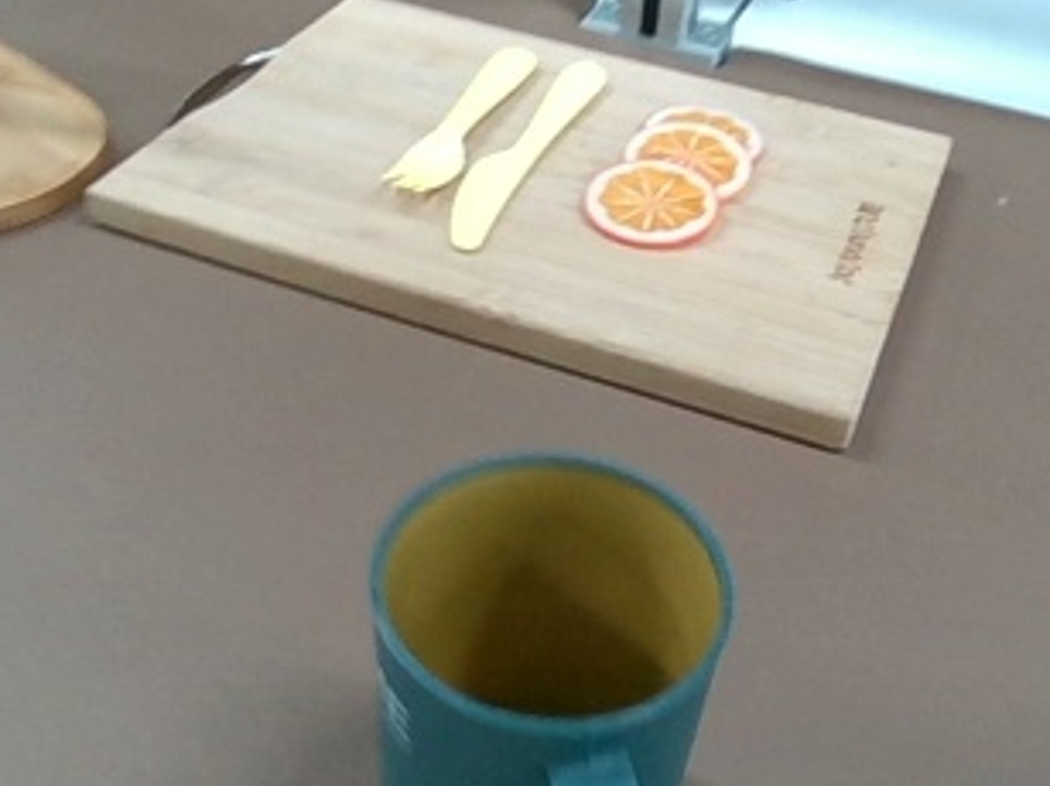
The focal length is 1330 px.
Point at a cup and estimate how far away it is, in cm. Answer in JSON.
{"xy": [552, 592], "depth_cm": 33.9}
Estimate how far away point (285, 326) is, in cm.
51.9
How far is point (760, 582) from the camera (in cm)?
43.2
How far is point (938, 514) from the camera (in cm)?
46.4
